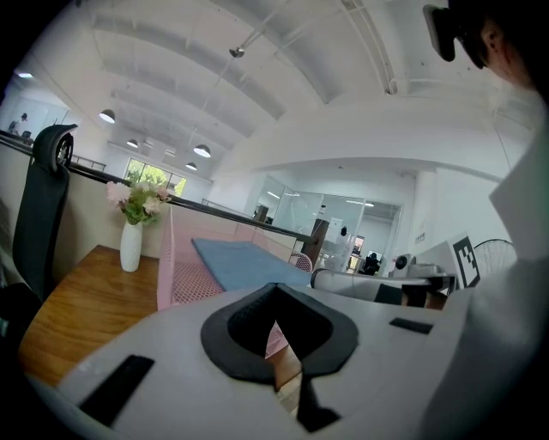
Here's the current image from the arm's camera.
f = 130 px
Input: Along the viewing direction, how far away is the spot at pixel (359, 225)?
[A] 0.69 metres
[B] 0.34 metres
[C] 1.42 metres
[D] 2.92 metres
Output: [D]
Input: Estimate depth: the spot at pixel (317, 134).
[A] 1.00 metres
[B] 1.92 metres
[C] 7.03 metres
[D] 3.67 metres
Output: [B]
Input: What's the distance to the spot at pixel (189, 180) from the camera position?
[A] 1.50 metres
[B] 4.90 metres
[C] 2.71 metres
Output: [B]
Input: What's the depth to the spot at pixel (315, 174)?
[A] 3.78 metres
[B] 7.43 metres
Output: [A]
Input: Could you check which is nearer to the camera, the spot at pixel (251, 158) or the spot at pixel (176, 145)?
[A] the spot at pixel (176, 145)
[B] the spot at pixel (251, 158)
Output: [B]
